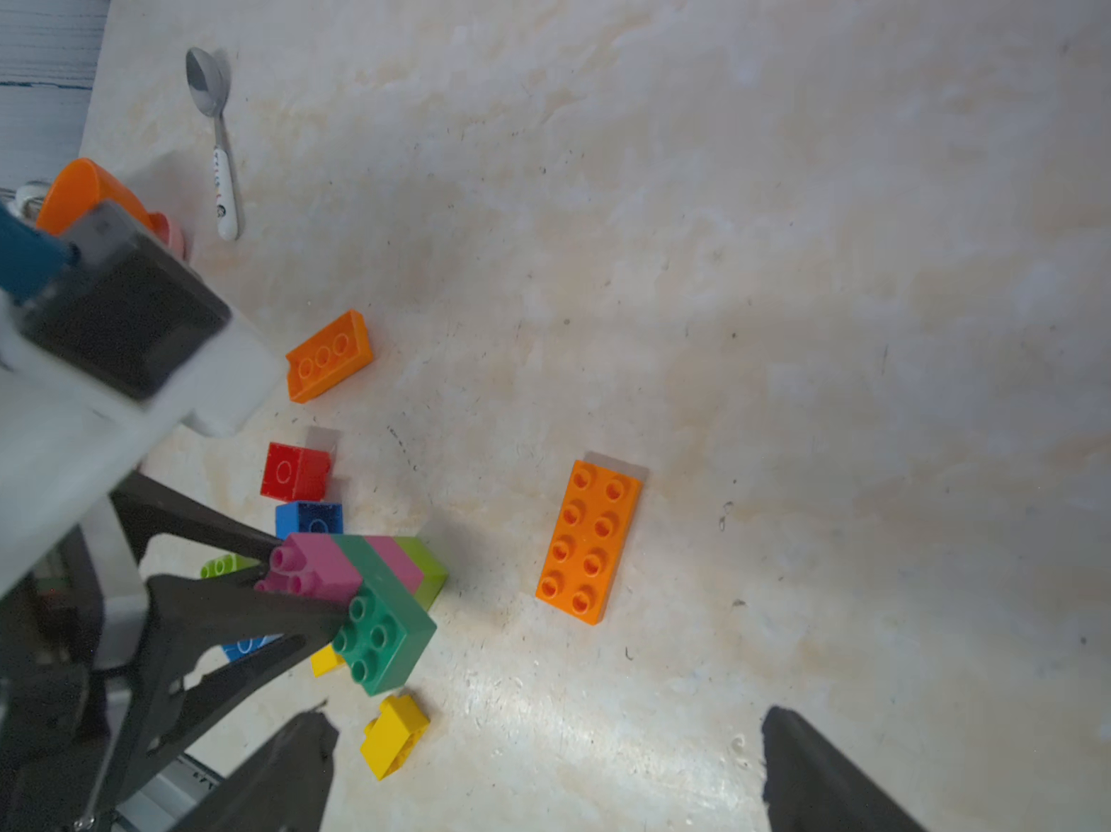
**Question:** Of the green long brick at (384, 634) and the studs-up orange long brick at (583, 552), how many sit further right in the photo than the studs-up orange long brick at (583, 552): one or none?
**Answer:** none

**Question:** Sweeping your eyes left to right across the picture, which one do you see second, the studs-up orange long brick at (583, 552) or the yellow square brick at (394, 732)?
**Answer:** the studs-up orange long brick

